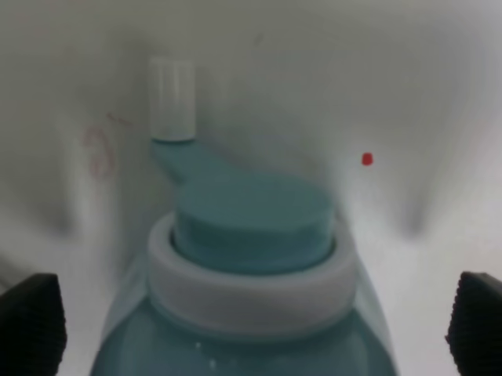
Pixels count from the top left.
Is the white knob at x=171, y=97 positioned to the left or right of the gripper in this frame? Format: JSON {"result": "left"}
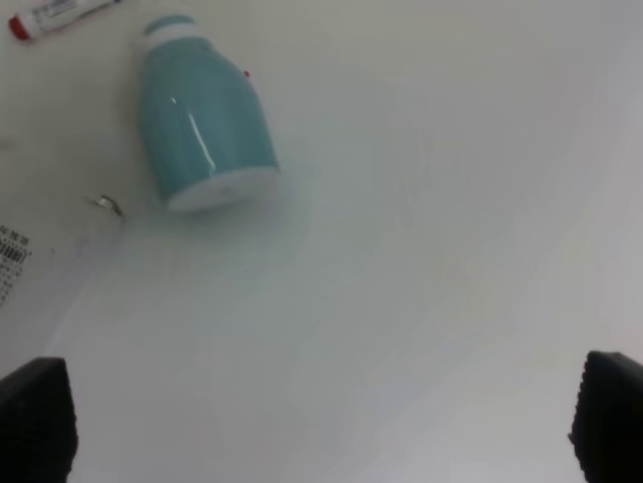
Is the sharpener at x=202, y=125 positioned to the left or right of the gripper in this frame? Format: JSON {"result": "left"}
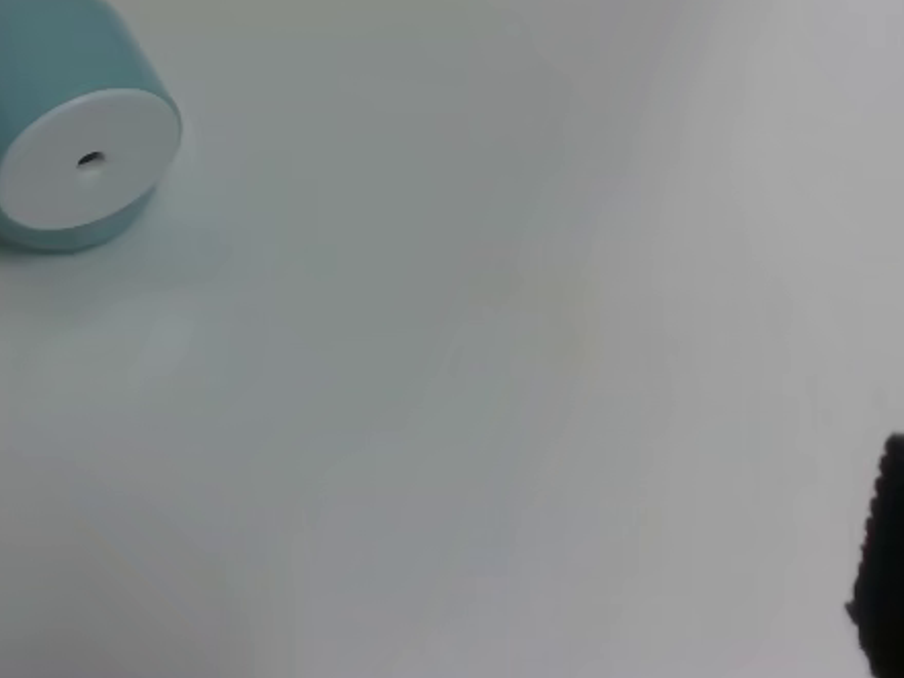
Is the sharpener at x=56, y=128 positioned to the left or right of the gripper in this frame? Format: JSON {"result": "left"}
